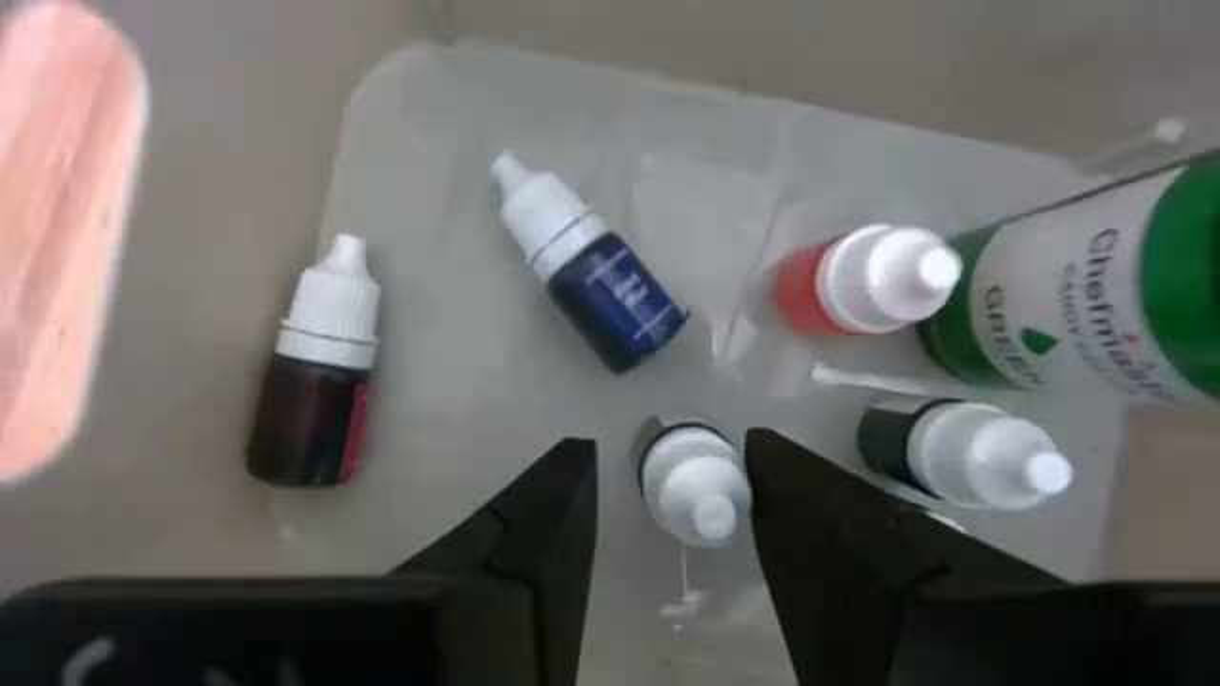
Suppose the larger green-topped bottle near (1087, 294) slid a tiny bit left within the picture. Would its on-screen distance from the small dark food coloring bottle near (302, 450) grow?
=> no
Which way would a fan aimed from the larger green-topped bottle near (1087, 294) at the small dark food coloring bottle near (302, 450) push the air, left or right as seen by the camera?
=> left
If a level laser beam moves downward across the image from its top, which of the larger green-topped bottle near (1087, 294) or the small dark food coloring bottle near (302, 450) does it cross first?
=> the larger green-topped bottle
